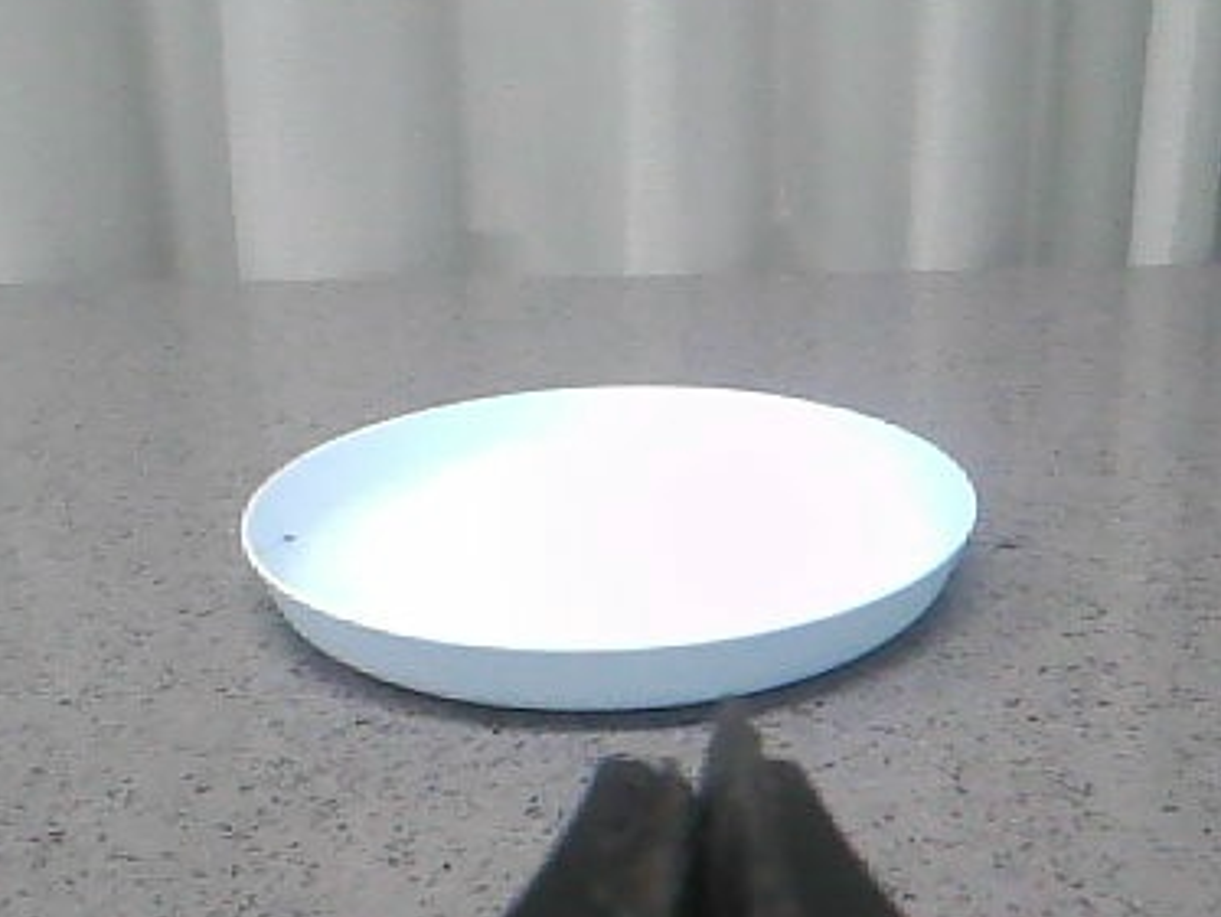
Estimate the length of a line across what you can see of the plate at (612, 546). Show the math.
Physical size: about 17.5 cm
Edges: (246, 548), (961, 548)
Size in pixels = 961 - 246 = 715 px
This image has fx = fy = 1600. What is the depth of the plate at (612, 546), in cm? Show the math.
Distance = focal length * physical size / size in pixels = 1600 * 17.5 / 715 = 39.2 cm
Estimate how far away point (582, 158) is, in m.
0.74
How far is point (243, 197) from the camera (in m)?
0.74
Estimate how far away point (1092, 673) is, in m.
0.36
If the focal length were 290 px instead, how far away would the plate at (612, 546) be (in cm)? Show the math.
Distance = focal length * physical size / size in pixels = 290 * 17.5 / 715 = 7.1 cm
